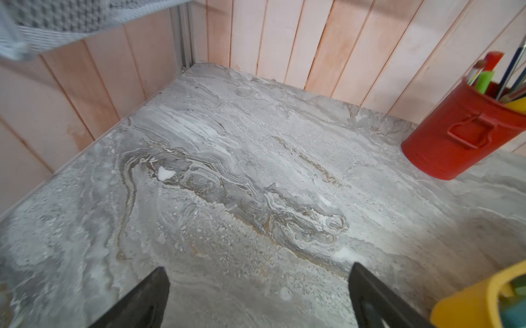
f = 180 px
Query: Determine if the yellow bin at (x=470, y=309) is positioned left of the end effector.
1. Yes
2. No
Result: 2.
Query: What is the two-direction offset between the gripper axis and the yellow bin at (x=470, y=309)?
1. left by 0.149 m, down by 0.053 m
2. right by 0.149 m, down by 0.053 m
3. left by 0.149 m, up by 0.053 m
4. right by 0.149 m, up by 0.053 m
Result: 2.
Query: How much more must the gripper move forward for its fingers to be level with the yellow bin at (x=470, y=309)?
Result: 0.011 m.
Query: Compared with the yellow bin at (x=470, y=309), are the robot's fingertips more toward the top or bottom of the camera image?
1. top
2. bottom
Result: 1.
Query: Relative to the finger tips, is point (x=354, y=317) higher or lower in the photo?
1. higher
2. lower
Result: 2.
